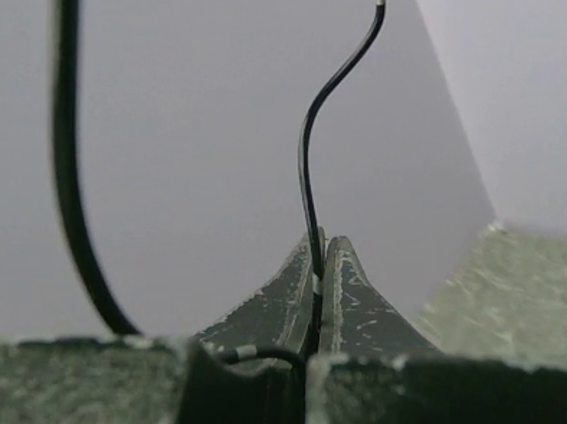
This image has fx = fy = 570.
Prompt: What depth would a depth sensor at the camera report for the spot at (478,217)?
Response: About 113.5 cm.

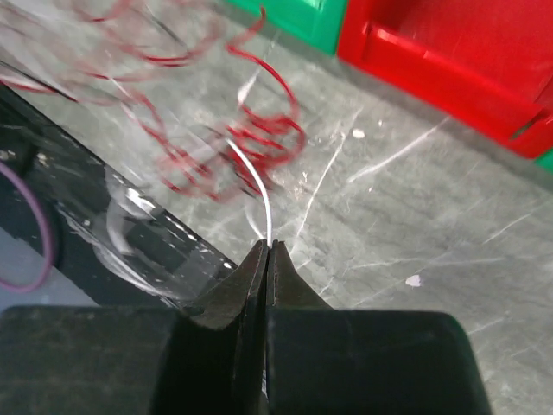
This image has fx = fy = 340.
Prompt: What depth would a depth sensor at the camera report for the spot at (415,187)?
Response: About 22.1 cm.

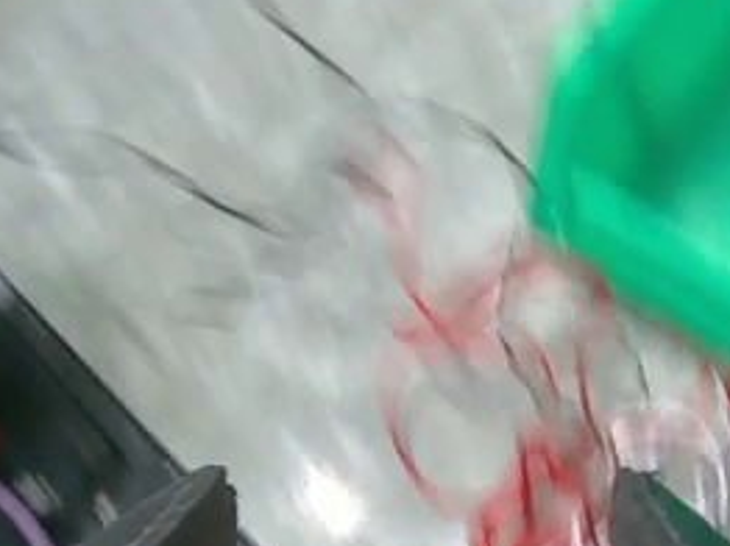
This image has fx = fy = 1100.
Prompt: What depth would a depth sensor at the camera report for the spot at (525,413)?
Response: About 39.3 cm.

